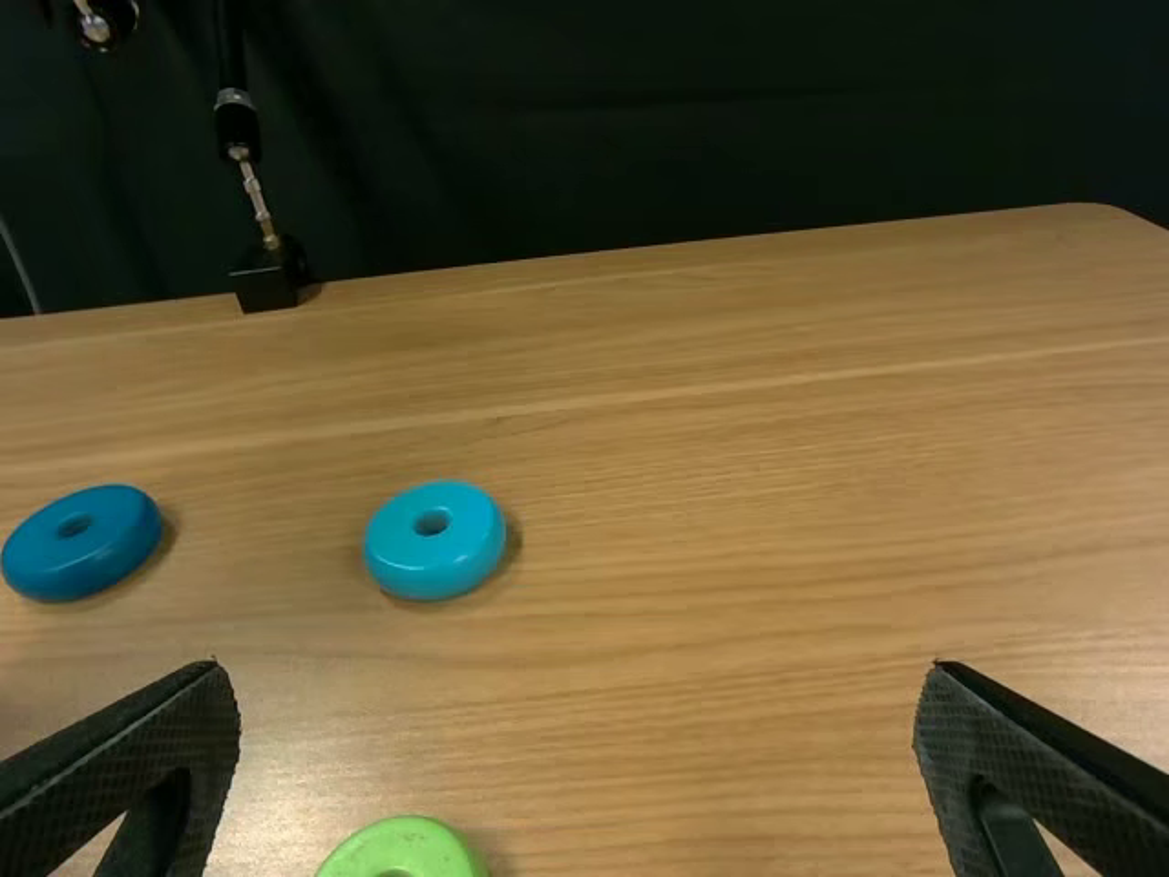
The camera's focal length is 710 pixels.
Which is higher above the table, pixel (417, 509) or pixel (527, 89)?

It's pixel (527, 89).

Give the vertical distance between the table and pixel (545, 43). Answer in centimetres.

It's 15 cm up.

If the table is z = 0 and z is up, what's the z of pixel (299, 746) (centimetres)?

It's 0 cm up.

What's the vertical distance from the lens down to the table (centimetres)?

It's 23 cm up.

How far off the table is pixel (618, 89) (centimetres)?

It's 11 cm up.

